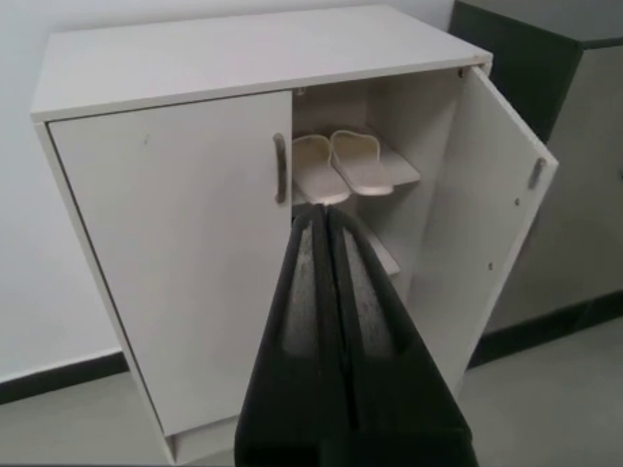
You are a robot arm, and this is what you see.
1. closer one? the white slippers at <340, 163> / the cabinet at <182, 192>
the cabinet
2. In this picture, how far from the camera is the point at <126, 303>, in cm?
56.0 centimeters
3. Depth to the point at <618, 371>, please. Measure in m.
1.195 meters
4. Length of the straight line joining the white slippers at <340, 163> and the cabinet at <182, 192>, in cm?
29.7 centimeters
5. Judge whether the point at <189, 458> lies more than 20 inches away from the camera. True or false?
true
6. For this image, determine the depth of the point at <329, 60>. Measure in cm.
50.8 centimeters
